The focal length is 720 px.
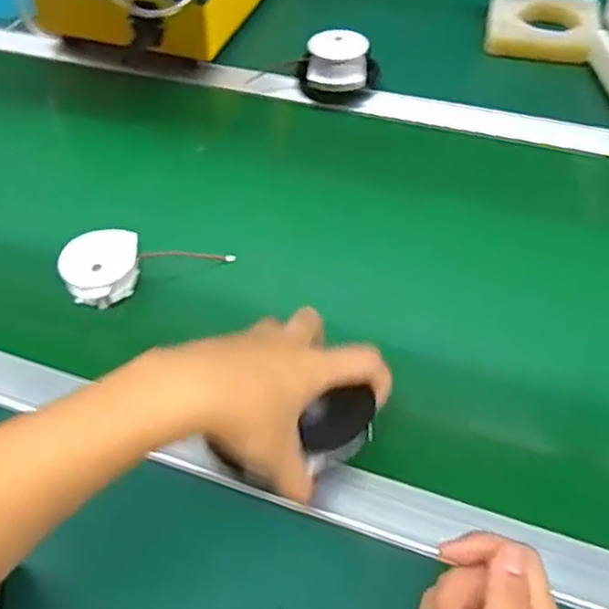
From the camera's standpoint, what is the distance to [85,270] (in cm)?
61.0

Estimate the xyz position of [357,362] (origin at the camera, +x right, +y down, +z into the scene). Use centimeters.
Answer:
(3.2, 3.5, 46.7)

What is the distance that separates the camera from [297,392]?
438 millimetres

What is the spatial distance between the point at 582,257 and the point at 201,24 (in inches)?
22.20

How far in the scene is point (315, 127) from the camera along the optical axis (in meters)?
0.936

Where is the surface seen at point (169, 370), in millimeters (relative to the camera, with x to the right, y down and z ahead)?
(-76, 36, 410)

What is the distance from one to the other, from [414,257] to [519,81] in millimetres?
261

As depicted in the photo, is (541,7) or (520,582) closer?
(520,582)

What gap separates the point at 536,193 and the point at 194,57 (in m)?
0.461

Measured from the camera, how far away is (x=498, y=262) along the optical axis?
0.971 meters

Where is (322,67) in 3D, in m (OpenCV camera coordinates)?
(0.021, -0.268, 0.792)

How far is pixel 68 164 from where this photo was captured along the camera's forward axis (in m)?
1.005

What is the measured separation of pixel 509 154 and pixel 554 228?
10.9 centimetres

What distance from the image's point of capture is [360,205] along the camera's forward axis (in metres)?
0.977

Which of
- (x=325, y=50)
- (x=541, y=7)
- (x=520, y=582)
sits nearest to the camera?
(x=520, y=582)

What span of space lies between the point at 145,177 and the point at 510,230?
0.491 m

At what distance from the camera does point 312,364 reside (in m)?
0.450

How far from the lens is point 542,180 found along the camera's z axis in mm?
922

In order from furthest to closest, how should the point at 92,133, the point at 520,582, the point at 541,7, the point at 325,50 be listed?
1. the point at 92,133
2. the point at 541,7
3. the point at 325,50
4. the point at 520,582

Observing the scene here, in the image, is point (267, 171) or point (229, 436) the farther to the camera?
point (267, 171)

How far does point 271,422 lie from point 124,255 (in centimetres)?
27.2

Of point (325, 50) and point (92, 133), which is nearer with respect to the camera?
point (325, 50)

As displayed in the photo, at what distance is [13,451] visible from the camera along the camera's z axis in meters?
0.355
